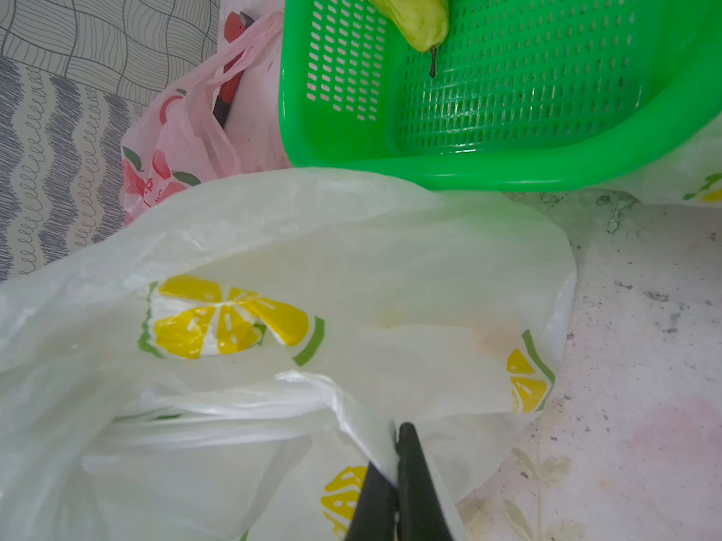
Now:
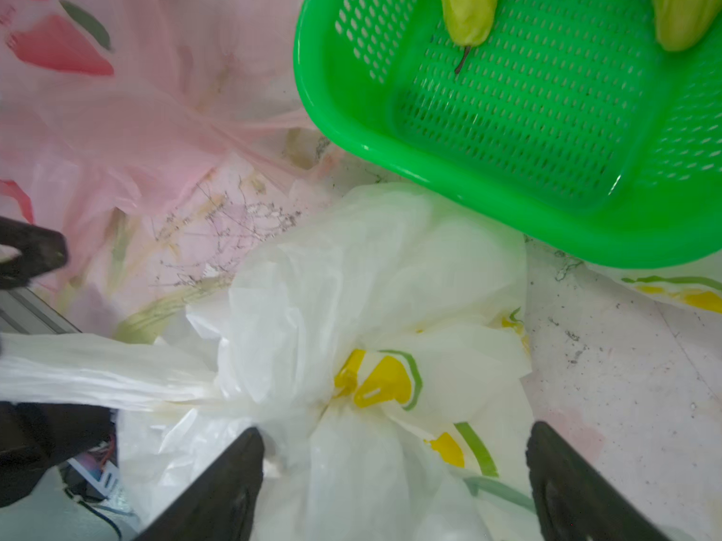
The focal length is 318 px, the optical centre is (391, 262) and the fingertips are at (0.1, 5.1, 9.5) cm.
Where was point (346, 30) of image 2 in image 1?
[319, 95]
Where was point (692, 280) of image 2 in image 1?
out of view
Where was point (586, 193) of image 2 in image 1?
[608, 117]
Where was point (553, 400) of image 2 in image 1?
[659, 390]
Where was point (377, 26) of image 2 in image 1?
[350, 78]
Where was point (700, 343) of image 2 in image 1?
out of view
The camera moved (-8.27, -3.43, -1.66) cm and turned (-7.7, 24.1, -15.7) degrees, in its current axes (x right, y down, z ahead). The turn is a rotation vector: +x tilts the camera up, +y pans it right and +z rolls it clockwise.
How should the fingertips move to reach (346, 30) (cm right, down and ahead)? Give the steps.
Same point in image 1: (319, 95)
Lens distortion: small
Without the rotation = (319, 95) rotated by (7.7, -24.1, 15.7) degrees = (214, -43)
Shift in x = 214 - 346 = -132 px
Pixels from centre = 214 - 391 = -177 px
Depth = (focal length * move right - pixels from centre * move ahead) / shift = (318 * (-8.27) - (-177) * (-1.66)) / (-132) = (-2629.86 - 293.82) / (-132) = -2923.68 / (-132) = 22.1 cm
Right of the camera ~ -3.1 cm
Down from the camera ~ -15.0 cm
Offset = (right, down, depth) - fingertips = (-3.1, -15.0, 22.1) - (0.1, 5.1, 9.5) = (-3.2, -20.1, 12.6) cm
Between the fingers? no
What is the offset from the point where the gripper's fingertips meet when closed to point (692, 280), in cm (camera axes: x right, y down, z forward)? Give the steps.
Same point in image 1: out of view, so can't triangulate
Depth by eye ~ 18.6 cm
Right of the camera = (x - centre x) * depth / focal length = (692 - 391) * 18.6 / 318 = 17.6 cm
Down from the camera = (y - centre y) * depth / focal length = (280 - 262) * 18.6 / 318 = 1.1 cm
Offset = (right, down, depth) - fingertips = (17.6, 1.1, 18.6) - (0.1, 5.1, 9.5) = (17.5, -4.0, 9.1) cm
Between the fingers? no
